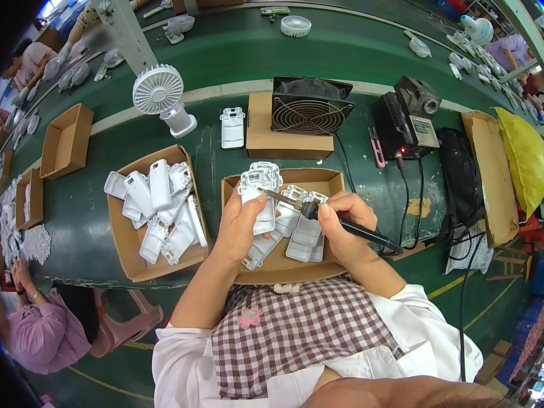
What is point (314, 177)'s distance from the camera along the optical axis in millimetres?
366

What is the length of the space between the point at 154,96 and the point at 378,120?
0.48 m

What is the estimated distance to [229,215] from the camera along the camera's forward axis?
11.09 inches

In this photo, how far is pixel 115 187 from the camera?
0.34 meters

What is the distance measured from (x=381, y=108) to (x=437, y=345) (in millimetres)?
492

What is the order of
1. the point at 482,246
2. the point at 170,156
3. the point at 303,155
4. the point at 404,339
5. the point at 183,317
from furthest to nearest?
1. the point at 482,246
2. the point at 303,155
3. the point at 170,156
4. the point at 183,317
5. the point at 404,339

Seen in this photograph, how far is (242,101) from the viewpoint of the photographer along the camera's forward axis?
42.4cm

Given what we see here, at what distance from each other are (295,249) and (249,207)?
15.6 centimetres

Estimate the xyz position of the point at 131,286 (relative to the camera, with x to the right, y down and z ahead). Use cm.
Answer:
(-33.6, 18.7, 38.1)

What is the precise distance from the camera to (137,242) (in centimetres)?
38.0

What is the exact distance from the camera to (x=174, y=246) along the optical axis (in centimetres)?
38.2

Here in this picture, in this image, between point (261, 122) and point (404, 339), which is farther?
point (261, 122)

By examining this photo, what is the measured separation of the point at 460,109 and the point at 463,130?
0.11 meters

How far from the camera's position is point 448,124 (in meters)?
0.47

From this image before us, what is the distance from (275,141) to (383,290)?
337 mm

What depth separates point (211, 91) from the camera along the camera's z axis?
431mm

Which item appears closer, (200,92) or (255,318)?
(255,318)

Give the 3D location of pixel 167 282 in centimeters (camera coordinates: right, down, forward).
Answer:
(-22.6, 16.4, 38.5)

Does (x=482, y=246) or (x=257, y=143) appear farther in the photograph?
(x=482, y=246)

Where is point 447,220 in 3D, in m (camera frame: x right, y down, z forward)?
(0.480, 0.043, 0.425)

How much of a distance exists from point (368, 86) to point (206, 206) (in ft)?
1.66

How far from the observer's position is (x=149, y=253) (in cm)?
37.3

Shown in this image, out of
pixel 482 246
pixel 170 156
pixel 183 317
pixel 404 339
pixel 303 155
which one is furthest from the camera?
pixel 482 246
